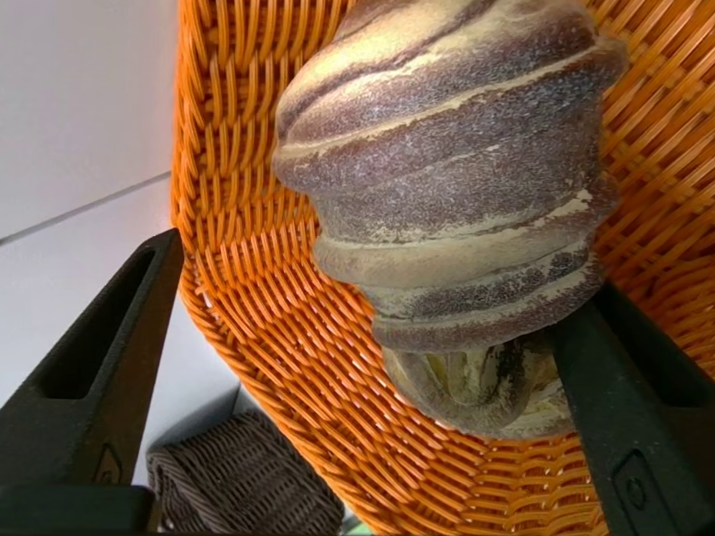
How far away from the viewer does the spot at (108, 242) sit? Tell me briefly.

20.4 cm from the camera.

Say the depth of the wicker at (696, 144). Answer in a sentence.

I'd estimate 14.9 cm.

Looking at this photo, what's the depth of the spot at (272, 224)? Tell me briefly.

Depth: 24.5 cm.

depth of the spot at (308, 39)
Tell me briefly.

Maybe 17.2 cm.

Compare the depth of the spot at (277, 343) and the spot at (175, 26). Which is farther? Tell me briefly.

The spot at (277, 343), by depth.

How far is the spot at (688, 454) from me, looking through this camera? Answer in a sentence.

Its depth is about 7.1 cm.

